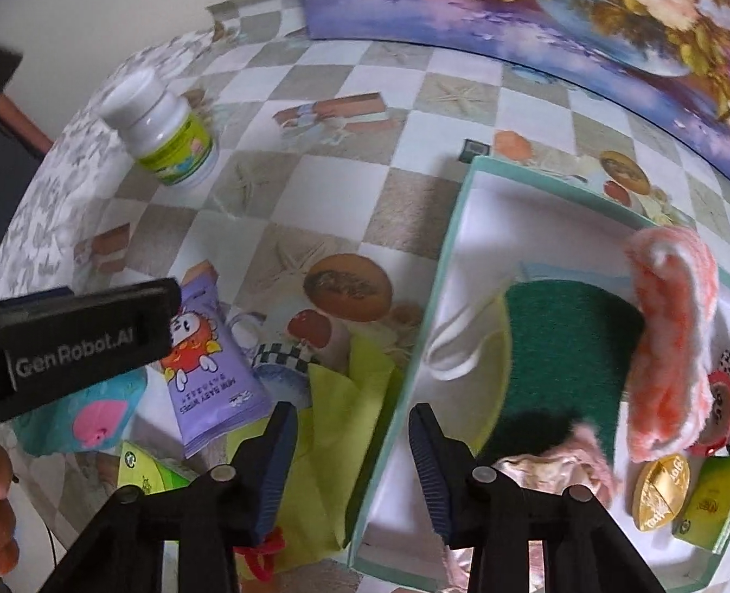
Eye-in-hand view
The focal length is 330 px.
1. Any idea how far pixel column 316, row 591 is from pixel column 330, row 262 (m)? Round it.
Somewhere around 0.20 meters.
2. Check whether the distance from the camera to pixel column 464, row 484 is below 0.03 meters. (Y/N)
N
3. What is the depth value of pixel column 321, row 517 (m)? Round it.
That's 0.14 meters.
